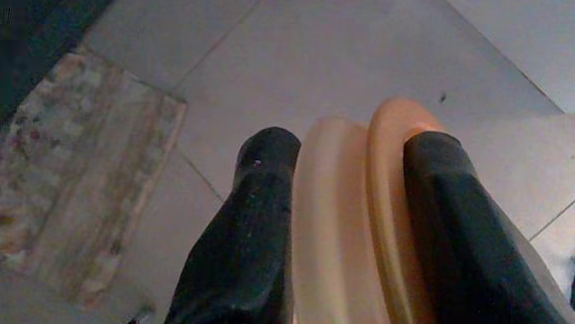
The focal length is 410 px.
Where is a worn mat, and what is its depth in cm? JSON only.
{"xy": [77, 168], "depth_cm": 72.9}
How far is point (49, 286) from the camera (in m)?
0.740
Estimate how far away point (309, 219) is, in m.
0.069
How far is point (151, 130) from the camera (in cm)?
71.7
